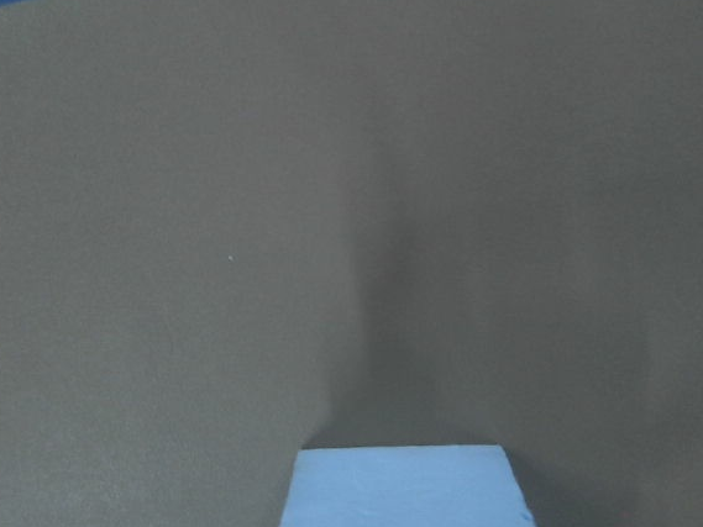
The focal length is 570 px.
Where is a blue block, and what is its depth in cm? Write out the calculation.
Position in the image: (388, 517)
Endpoints: (282, 517), (531, 517)
Size in pixels = 531 - 282 = 249 px
True size: about 6.2 cm
Depth = focal length * true size / size in pixels = 570 * 6.2 / 249 = 14.2 cm
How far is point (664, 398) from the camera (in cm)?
17.0
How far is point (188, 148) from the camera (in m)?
0.160
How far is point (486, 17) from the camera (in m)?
0.149
